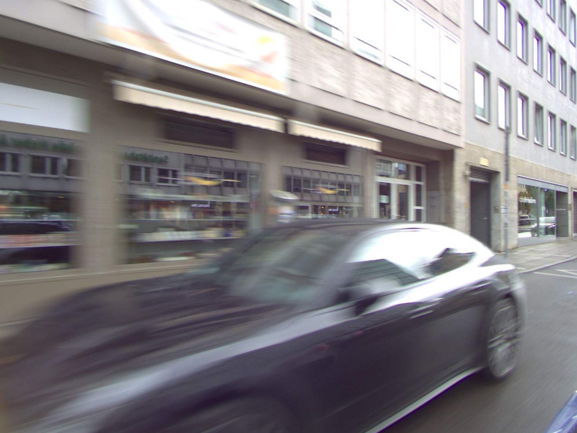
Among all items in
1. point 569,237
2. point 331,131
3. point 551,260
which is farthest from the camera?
point 569,237

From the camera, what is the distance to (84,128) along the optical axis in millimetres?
5227

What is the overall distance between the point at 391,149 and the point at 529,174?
9.71 m

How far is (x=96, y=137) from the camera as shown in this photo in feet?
17.4

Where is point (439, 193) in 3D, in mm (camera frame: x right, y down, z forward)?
(4911, -729, 11783)

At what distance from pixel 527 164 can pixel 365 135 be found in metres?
11.2

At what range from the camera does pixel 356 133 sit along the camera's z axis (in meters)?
8.37

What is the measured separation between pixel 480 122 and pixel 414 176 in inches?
141

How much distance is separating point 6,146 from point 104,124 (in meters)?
6.61

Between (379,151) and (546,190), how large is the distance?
12.7 metres

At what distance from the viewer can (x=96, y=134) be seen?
530cm

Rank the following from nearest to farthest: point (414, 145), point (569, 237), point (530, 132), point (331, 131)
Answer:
point (331, 131)
point (414, 145)
point (530, 132)
point (569, 237)

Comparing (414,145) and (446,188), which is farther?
(446,188)

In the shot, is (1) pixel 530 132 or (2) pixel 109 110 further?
(1) pixel 530 132

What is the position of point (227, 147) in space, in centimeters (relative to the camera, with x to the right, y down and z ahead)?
(-112, -123, 673)

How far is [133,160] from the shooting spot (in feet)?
39.2

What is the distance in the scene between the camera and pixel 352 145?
893cm

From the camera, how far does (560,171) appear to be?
1873 centimetres

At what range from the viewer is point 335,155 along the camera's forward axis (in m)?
9.48

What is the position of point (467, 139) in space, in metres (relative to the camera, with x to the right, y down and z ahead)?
(6.01, -2.50, 12.12)

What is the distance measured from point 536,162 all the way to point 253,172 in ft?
49.1

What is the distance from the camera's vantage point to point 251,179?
769cm

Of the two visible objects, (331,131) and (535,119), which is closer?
(331,131)
